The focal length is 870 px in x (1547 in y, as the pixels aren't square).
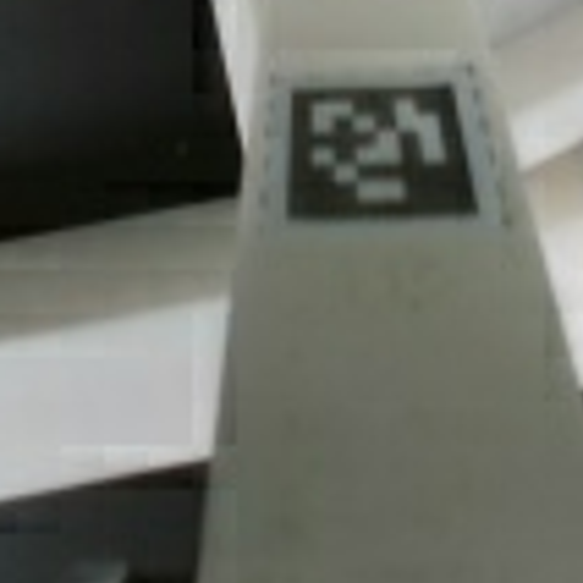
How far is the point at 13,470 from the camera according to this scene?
7.29 inches

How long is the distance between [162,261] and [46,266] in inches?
1.03

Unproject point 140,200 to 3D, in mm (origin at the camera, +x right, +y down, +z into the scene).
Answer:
(-35, -12, 201)

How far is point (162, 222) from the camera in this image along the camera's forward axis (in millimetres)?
198

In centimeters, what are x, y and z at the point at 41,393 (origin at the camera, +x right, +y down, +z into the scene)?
(-5.1, 1.1, 18.1)

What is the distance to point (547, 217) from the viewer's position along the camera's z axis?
17.3 centimetres

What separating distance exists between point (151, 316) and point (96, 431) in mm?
19

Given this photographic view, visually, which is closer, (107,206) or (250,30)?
(250,30)

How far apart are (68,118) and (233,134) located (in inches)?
1.46

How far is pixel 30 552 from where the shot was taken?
229 mm

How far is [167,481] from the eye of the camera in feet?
0.728

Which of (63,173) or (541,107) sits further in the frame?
(63,173)

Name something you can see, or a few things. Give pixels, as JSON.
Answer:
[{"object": "grasped leg", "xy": [382, 283]}]

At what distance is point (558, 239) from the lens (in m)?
0.171

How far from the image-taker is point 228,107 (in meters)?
0.195

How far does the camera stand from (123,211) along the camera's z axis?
20.2cm
